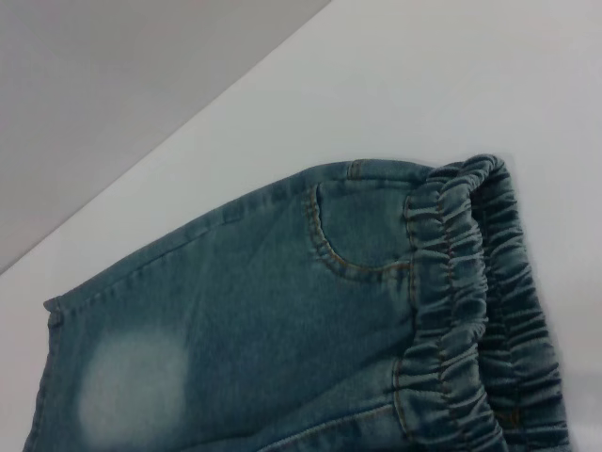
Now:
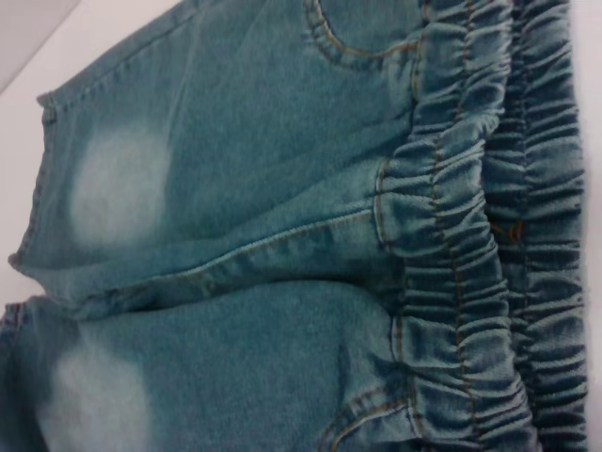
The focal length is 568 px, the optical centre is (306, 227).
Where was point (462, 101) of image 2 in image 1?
[454, 311]
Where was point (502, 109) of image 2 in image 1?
[487, 318]
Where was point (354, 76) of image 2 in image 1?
[358, 287]
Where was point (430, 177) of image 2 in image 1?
[438, 374]
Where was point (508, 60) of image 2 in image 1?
[485, 280]
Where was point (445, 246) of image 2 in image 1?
[460, 432]
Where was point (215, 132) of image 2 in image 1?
[233, 333]
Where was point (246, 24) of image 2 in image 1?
[257, 242]
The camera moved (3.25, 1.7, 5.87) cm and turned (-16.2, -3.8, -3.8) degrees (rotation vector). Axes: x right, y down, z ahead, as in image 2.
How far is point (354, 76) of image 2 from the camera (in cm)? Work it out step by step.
Same point in image 1: (358, 287)
Lens distortion: small
Corrected for the turn = (358, 287) rotated by (16.2, 3.8, 3.8) degrees = (398, 130)
Shift in y = 130 - 76 = 54 px
Pixels from centre = 130 - 227 = -97 px
Depth = (focal length * move down - pixels from centre * move ahead) / shift = (568 * 1.7 - (-97) * 5.87) / 54 = (965.6 - (-569.39)) / 54 = 1534.99 / 54 = 28.4 cm
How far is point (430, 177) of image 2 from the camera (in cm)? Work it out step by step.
Same point in image 1: (438, 374)
Lens distortion: small
Corrected for the turn = (438, 374) rotated by (16.2, 3.8, 3.8) degrees = (469, 221)
Shift in y = 221 - 177 = 44 px
Pixels from centre = 221 - 227 = -6 px
Depth = (focal length * move down - pixels from centre * move ahead) / shift = (568 * 1.7 - (-6) * 5.87) / 44 = (965.6 - (-35.22)) / 44 = 1000.82 / 44 = 22.7 cm
